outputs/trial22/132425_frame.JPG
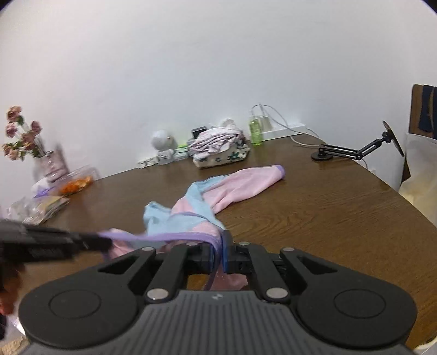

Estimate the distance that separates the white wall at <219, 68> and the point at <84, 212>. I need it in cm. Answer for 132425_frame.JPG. About 69.9 centimetres.
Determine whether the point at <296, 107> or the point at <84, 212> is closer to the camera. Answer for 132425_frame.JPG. The point at <84, 212>.
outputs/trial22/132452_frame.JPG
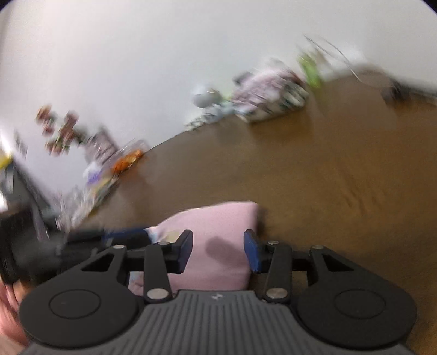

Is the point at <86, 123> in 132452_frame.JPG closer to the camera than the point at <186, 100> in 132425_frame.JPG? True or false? False.
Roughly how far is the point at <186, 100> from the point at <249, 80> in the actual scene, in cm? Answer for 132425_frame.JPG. About 25.9 centimetres.
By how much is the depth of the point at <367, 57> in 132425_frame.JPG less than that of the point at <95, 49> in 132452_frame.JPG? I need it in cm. 9.1 centimetres.
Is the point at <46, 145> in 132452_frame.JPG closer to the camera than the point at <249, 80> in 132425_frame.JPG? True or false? False.
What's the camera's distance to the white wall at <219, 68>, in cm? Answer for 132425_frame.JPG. About 68.3 centimetres.
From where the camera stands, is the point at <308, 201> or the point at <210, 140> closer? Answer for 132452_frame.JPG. The point at <308, 201>.
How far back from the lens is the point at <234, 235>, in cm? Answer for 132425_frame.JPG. About 29.4 centimetres.
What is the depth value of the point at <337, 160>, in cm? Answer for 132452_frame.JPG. About 22.6 centimetres.
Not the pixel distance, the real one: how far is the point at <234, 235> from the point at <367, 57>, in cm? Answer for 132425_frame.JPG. About 92.7 centimetres.
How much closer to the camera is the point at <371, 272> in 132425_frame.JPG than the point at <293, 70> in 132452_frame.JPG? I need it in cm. 38.6 centimetres.
